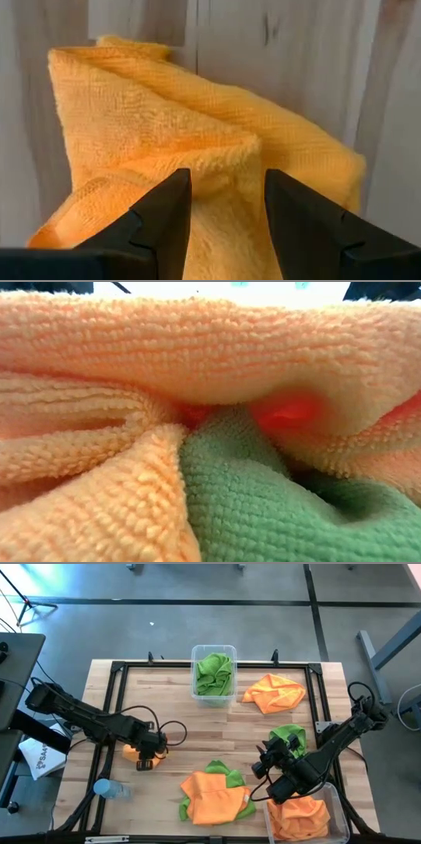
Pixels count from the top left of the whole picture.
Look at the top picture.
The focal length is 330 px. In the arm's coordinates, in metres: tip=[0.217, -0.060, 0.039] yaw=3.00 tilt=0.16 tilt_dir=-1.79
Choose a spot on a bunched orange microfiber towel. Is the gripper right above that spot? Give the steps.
Bunched orange microfiber towel: at (149, 115)
Going straight down, the gripper lands at: (229, 176)
Offset right in the picture ≈ -0.031 m
Offset up in the picture ≈ 0.021 m
Picture right, in the arm's axes = (cos(yaw), sin(yaw)) = (cos(3.00), sin(3.00)) = (-0.990, 0.141)
Picture up, in the arm's axes = (-sin(yaw), cos(yaw)) = (-0.141, -0.990)
Move = offset right * picture right + offset up * picture up = -0.031 * (-0.990, 0.141) + 0.021 * (-0.141, -0.990) = (0.028, -0.025) m
New position = tip + move = (0.217, -0.060) + (0.028, -0.025) = (0.245, -0.085) m
Length of the move = sqrt(0.028^2 + (-0.025)^2) = 0.038 m
Lined up (within 0.02 m)? 0.038 >= 0.02, so no
